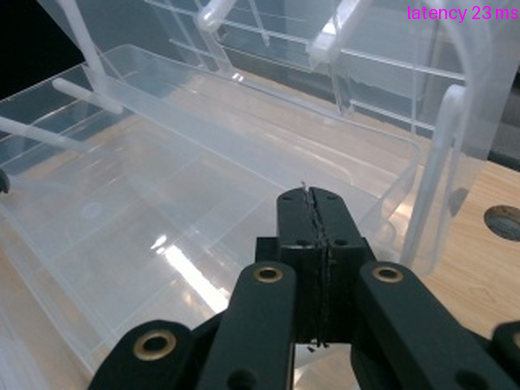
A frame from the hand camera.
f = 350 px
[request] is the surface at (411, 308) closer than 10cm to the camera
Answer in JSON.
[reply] {"estimate": true}
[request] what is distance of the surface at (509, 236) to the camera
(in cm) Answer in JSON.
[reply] {"estimate_cm": 34.5}
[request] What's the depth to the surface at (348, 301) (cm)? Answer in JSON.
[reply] {"estimate_cm": 8.3}
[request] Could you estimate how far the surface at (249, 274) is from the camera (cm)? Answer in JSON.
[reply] {"estimate_cm": 7.3}
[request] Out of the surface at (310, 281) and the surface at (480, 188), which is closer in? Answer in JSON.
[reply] {"estimate": "surface at (310, 281)"}
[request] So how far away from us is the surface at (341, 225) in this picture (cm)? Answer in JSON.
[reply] {"estimate_cm": 9.1}
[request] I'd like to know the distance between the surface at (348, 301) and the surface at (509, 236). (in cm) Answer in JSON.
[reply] {"estimate_cm": 35.1}
